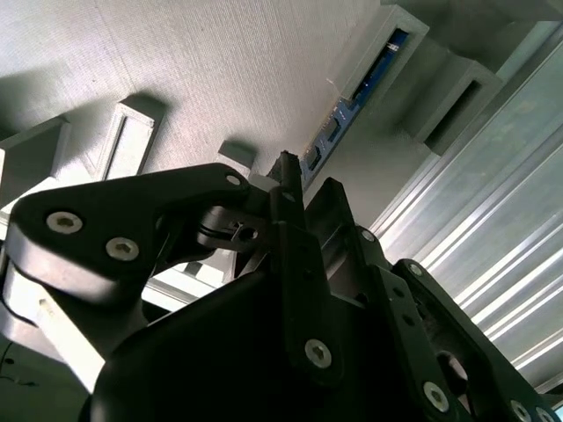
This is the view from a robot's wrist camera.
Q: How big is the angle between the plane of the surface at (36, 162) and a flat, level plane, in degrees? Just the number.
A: 87
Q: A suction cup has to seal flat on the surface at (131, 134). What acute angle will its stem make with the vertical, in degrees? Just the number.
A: 2
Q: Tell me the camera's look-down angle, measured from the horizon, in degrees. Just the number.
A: 57
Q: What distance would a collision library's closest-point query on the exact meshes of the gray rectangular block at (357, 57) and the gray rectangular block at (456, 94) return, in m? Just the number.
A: 0.02
